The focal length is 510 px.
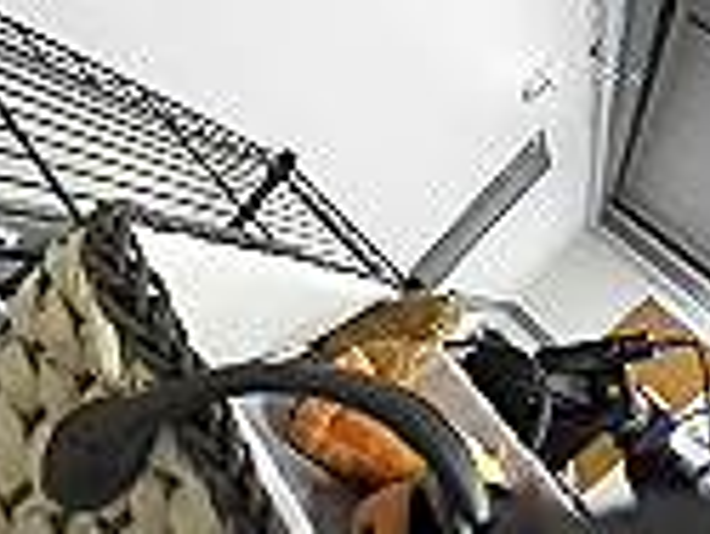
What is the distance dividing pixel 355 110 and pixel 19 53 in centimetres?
61.5

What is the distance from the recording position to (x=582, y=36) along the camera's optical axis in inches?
57.60

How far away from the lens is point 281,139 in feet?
3.061

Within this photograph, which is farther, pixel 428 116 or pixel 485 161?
pixel 485 161

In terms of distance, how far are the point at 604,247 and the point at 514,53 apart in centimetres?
326.5

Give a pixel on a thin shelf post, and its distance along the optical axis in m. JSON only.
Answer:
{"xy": [269, 178], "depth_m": 0.863}

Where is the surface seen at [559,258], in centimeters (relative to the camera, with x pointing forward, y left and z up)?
(415.3, -166.4, 6.8)

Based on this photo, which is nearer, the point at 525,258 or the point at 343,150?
the point at 343,150

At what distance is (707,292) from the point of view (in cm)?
378.0

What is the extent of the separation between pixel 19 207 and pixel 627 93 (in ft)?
6.971

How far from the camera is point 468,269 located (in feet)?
8.216

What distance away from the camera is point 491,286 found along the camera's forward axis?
10.460ft

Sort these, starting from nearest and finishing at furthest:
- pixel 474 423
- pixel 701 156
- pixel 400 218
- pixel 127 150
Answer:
pixel 474 423 → pixel 127 150 → pixel 400 218 → pixel 701 156

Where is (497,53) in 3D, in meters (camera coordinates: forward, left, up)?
(1.215, -0.335, 0.503)

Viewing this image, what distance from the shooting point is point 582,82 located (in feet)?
5.641

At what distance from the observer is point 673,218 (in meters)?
3.711

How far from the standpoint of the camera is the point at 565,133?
1979 millimetres

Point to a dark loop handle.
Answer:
(252,389)
